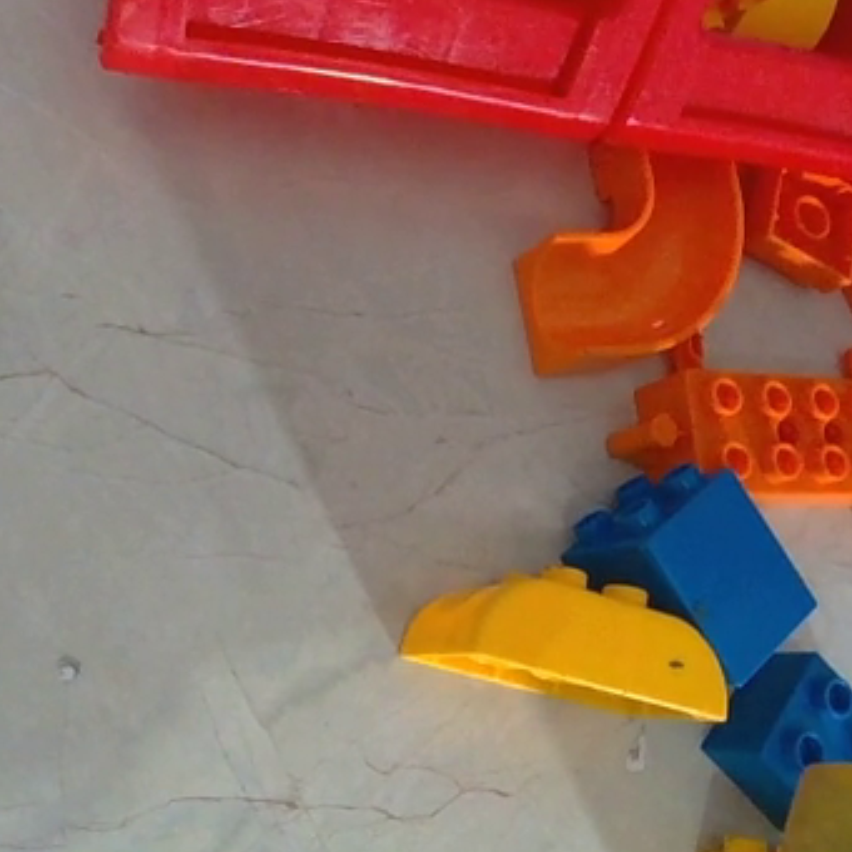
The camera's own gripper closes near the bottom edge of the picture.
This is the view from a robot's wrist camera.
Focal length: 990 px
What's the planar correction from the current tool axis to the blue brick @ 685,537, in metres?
Right 0.087 metres, down 0.038 metres.
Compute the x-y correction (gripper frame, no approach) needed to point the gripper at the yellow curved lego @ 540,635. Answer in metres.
Right 0.051 metres, down 0.047 metres.
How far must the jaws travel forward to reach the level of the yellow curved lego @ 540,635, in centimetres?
Roughly 9.2 centimetres.
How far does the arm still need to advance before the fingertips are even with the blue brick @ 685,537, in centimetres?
Roughly 11.6 centimetres.
